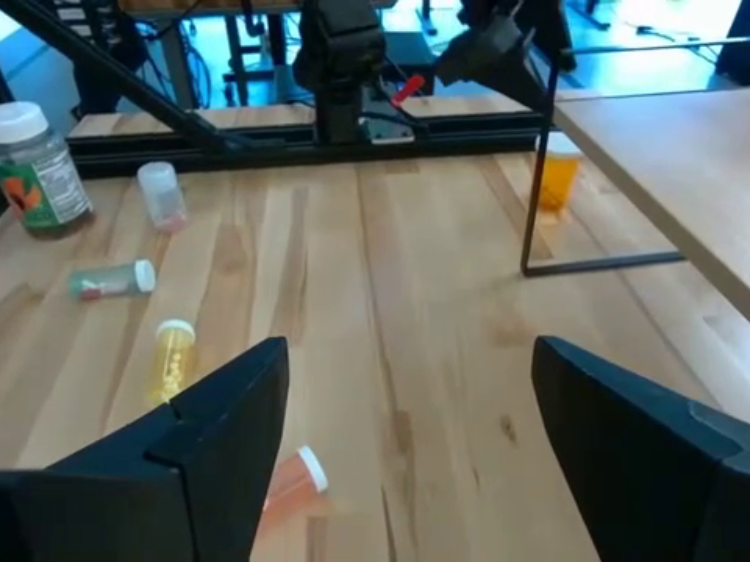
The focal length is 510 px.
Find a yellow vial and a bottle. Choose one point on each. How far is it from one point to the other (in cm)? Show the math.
Yellow vial: pixel (175, 333), depth: about 35.4 cm
Bottle: pixel (32, 166), depth: about 43.4 cm
Difference in the image plane: about 20.8 cm
Depth difference = 43.4 - 35.4 = 8.0 cm
Total distance = sqrt(difference in the image plane^2 + depth difference^2) = sqrt(20.8^2 + 8.0^2) = 22.3 cm
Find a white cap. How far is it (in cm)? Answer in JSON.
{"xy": [11, 122], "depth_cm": 41.9}
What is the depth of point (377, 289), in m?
0.42
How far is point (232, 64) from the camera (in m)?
2.64
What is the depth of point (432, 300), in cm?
40.9
